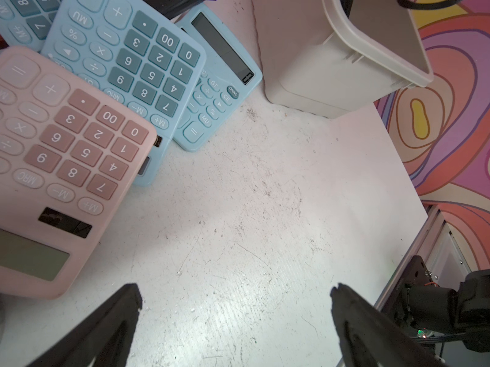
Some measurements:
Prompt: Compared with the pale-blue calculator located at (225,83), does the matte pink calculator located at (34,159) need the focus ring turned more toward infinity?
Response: No

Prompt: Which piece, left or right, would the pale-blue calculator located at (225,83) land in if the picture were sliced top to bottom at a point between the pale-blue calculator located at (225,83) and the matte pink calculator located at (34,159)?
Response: Right

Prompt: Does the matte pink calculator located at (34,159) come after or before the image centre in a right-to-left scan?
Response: After

